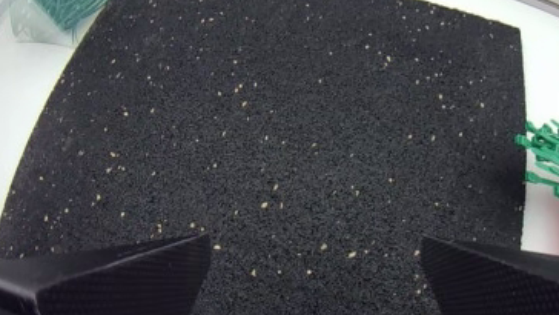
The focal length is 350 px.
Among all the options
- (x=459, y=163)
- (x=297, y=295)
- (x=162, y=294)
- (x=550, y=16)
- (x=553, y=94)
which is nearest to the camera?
(x=162, y=294)

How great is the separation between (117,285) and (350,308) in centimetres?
26.0

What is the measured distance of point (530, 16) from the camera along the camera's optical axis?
387mm

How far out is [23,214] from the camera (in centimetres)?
35.2

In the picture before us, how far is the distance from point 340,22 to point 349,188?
203 mm

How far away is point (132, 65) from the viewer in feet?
1.33

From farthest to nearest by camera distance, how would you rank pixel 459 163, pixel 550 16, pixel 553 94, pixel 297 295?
1. pixel 550 16
2. pixel 553 94
3. pixel 459 163
4. pixel 297 295

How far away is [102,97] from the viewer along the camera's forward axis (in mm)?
394

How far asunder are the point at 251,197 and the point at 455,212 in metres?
0.19

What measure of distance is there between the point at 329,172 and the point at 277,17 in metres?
0.21

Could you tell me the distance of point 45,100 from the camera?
0.42m

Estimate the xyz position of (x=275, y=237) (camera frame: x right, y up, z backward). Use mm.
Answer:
(-4, -72, -310)

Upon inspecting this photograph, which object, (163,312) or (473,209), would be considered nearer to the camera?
(163,312)

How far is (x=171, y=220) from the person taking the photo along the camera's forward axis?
32.7 cm

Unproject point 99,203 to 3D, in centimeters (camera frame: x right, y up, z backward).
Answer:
(-19.8, -5.0, -34.4)

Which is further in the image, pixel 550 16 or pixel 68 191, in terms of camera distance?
pixel 550 16

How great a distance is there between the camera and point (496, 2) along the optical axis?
0.40 metres

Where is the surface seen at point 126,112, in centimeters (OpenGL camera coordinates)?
(-18.0, 5.1, -38.0)

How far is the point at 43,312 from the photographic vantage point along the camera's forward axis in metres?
0.04

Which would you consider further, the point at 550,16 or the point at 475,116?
the point at 550,16

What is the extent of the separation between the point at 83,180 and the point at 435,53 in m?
0.43

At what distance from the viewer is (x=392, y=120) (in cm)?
33.7

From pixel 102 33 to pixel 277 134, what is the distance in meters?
0.32
